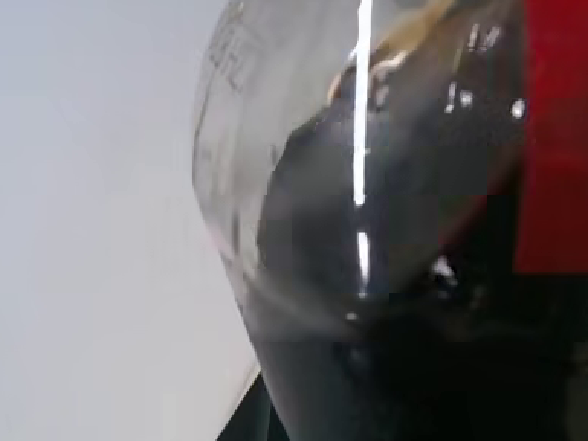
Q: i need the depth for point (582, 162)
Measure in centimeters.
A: It's roughly 5.6 centimeters from the lens.
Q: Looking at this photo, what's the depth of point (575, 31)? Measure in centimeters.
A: Roughly 5.7 centimeters.
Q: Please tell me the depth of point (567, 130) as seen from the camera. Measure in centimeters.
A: The depth is 5.7 centimeters.
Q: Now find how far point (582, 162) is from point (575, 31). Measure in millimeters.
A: About 13 millimeters.
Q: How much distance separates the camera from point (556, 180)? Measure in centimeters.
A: It's roughly 5.6 centimeters from the lens.
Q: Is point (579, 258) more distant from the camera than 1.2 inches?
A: yes
